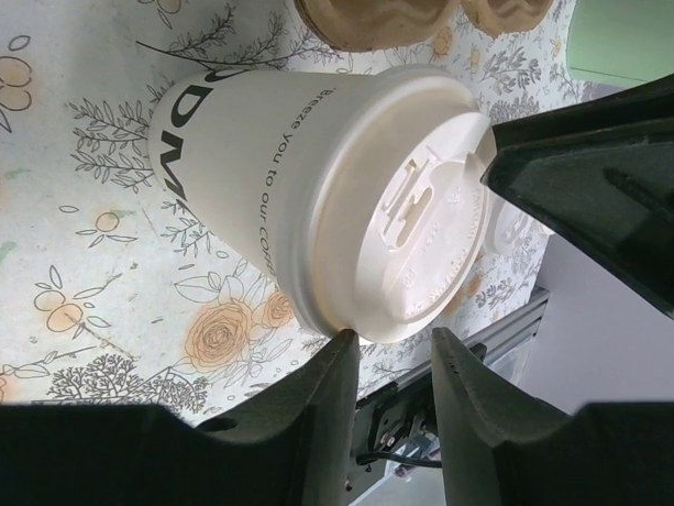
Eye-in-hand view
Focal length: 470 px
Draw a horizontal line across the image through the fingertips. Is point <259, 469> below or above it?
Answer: below
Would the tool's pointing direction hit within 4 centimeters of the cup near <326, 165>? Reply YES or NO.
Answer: NO
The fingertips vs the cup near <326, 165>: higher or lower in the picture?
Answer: lower
